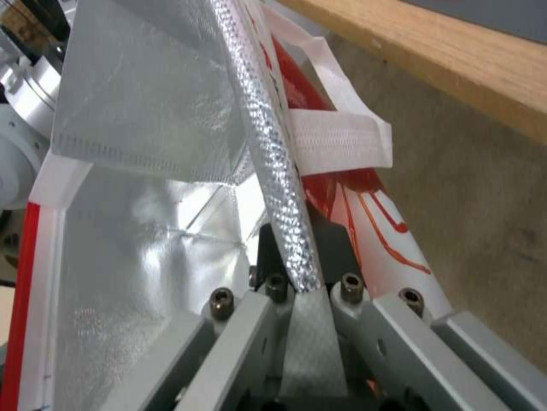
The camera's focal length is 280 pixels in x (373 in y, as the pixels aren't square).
Q: depth from camera for the spot at pixel column 492, row 287
Round it.
A: 0.73 m
Q: For this image, determine the depth of the spot at pixel column 188, row 114. Round it.
A: 0.24 m
Q: For this image, is the camera closer to the spot at pixel column 525, row 120 or not, when compared with the spot at pixel column 465, row 165?
A: yes
Q: How far is the spot at pixel column 499, row 176 from where the picture was taken? Round it.
A: 0.82 m
Q: Who's farther from the camera here, the spot at pixel column 503, row 160 or the spot at pixel column 18, row 185?
A: the spot at pixel column 503, row 160
Q: Based on this photo, what's the distance between the spot at pixel column 492, row 287 and the spot at pixel column 465, row 165? Round it.
A: 0.31 m
